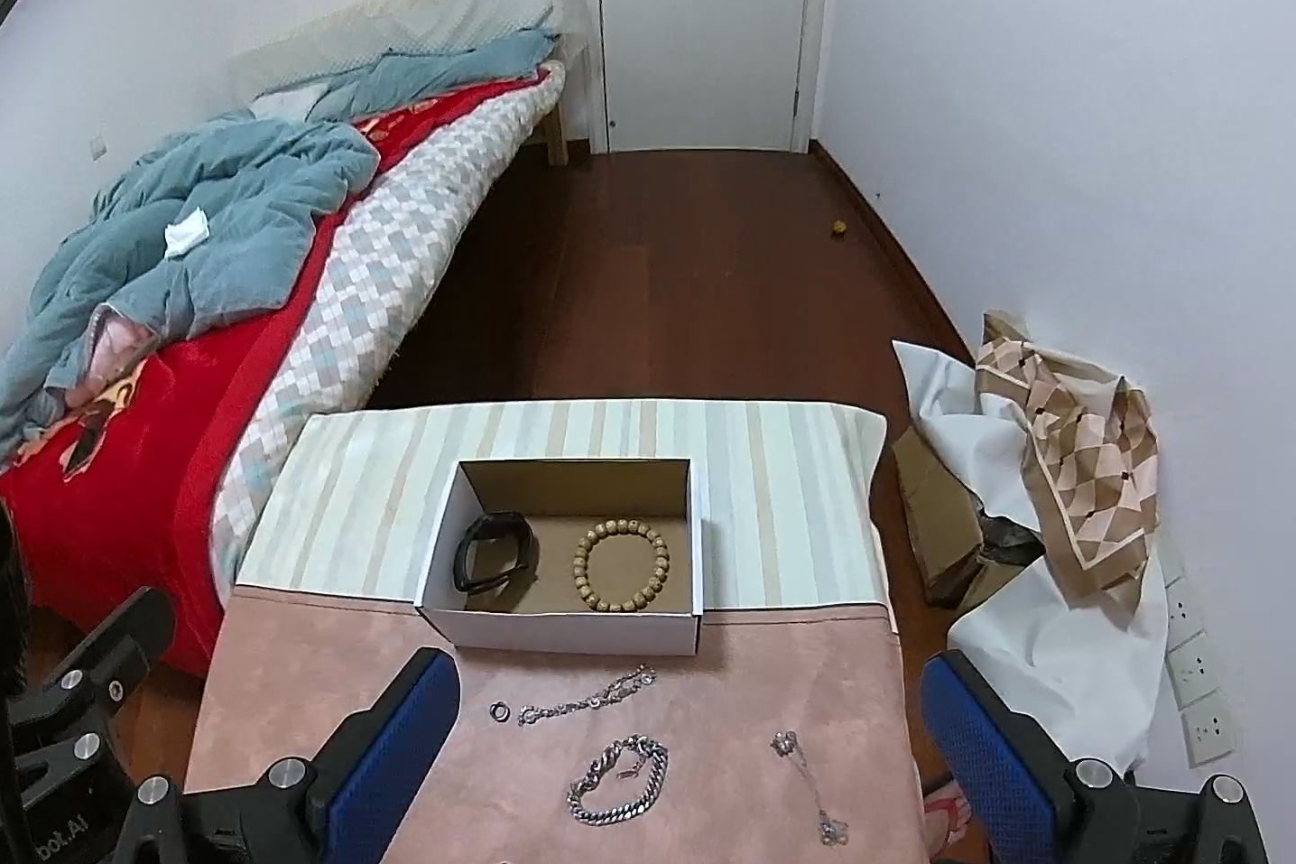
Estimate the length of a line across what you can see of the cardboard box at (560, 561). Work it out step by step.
True size ≈ 13.7 cm
Edge pixels: (560, 459), (560, 652)
Size in the image = 652 - 459 = 193 px
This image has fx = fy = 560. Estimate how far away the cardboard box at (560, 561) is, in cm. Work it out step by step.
Depth = focal length × true size / size in the image = 560 × 13.7 / 193 = 39.8 cm
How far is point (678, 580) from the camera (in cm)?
41.3
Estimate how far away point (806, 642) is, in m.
0.386
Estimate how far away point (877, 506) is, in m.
1.003
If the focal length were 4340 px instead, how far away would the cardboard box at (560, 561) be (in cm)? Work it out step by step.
Depth = focal length × true size / size in the image = 4340 × 13.7 / 193 = 308.1 cm
